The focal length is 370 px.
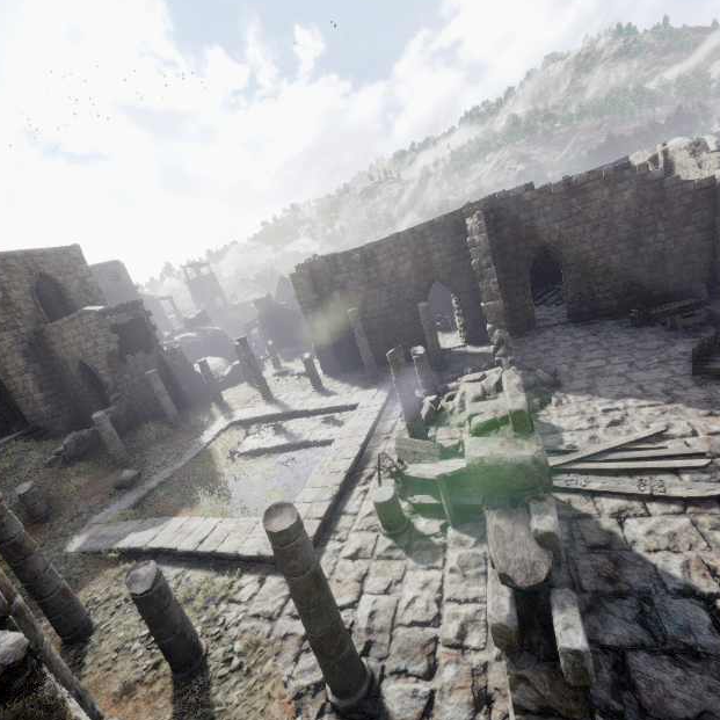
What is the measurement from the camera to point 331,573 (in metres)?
8.31

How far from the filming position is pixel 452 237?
18.6 meters

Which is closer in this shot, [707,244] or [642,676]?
[642,676]

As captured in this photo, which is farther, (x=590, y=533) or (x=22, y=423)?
(x=22, y=423)

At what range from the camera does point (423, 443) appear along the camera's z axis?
10.9 metres

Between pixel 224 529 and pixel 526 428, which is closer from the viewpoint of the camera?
pixel 526 428

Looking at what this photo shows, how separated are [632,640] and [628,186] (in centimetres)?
1732

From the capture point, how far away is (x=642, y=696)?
4.79 meters

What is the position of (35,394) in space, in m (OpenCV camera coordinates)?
(-18.61, 1.98, 21.20)

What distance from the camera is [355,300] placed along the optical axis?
21.3m

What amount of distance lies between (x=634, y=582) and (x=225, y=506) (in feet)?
36.0

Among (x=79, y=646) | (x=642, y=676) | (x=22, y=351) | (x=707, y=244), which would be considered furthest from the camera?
(x=22, y=351)

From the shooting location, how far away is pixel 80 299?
77.7 ft

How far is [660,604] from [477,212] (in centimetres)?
1288

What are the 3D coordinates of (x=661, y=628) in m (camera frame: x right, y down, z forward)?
(4.35, 3.88, 5.43)

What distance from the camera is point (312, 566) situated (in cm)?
519

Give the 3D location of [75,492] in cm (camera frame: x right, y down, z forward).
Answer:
(-1171, 544, 1531)

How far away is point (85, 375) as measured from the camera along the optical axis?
2113 cm

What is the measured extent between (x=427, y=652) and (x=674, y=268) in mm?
18674

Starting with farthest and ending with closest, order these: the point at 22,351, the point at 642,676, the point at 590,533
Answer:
the point at 22,351
the point at 590,533
the point at 642,676

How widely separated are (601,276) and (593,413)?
379 inches

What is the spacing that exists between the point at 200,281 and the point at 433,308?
1749 inches

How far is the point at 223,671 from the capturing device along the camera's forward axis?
6.77 metres
